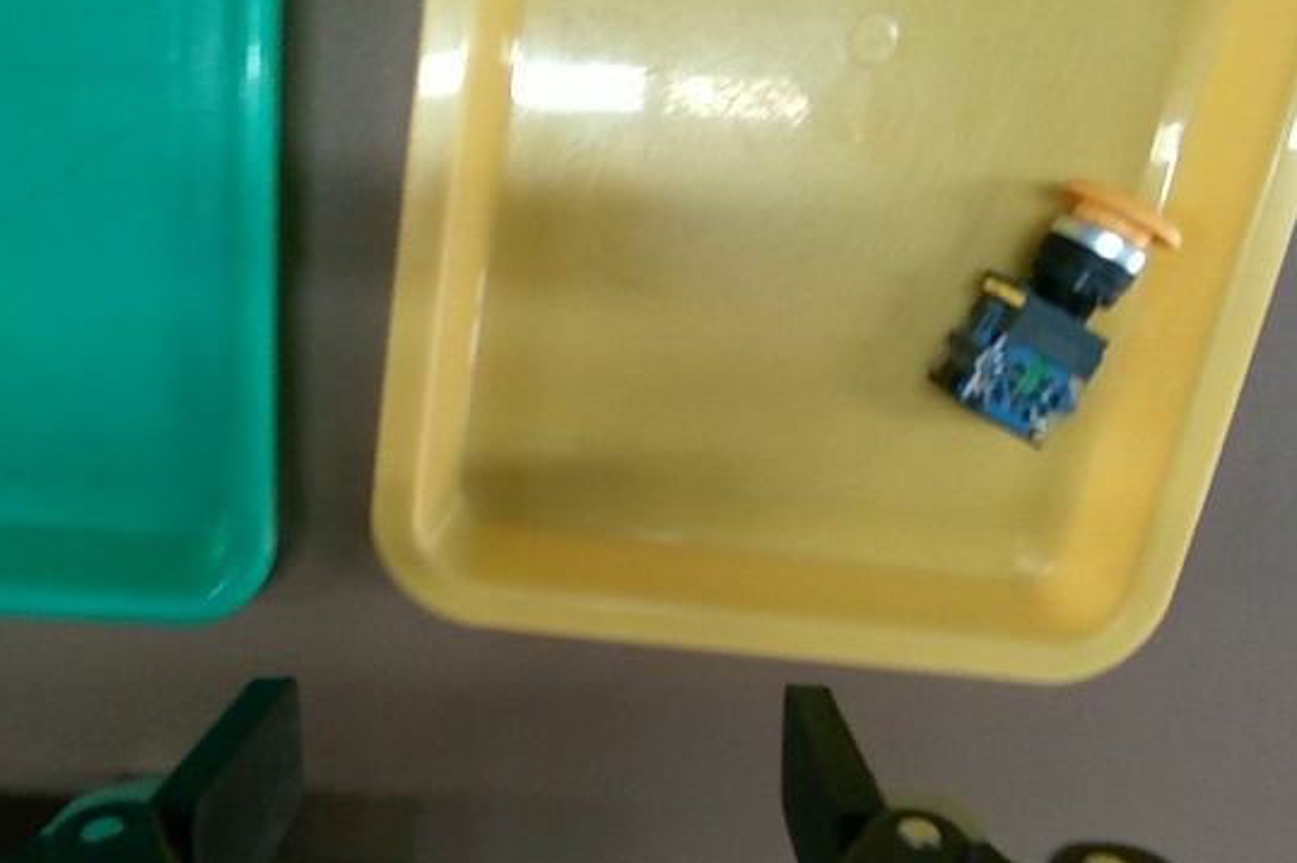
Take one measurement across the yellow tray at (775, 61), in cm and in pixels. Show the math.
Physical size ≈ 26.5 cm
Edge pixels: (411, 159), (1284, 246)
Size in the image = √((1284 − 411)² + (246 − 159)²) = 877 px
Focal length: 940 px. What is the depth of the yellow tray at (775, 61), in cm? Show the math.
Depth = focal length × physical size / size in the image = 940 × 26.5 / 877 = 28.4 cm
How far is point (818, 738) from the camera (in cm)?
13.1
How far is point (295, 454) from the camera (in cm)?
30.7
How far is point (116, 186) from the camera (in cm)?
28.1
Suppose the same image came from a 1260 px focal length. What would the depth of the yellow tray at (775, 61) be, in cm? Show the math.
Depth = focal length × physical size / size in the image = 1260 × 26.5 / 877 = 38.1 cm
